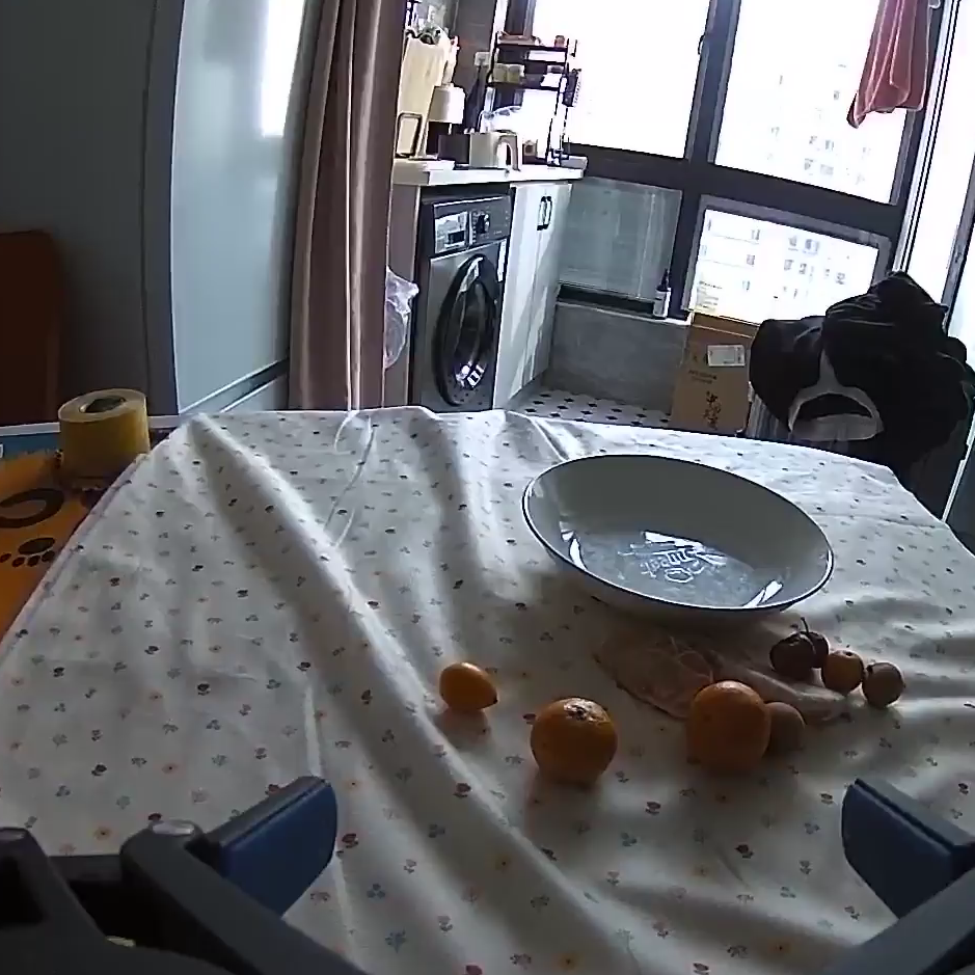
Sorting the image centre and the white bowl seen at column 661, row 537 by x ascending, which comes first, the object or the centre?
The centre.

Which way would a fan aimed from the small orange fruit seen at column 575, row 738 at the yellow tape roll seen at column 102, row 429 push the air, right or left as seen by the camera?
Left.

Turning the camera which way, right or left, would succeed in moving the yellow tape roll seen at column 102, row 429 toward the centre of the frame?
Left.

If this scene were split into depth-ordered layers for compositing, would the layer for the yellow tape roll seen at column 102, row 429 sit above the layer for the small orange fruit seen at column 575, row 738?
No.

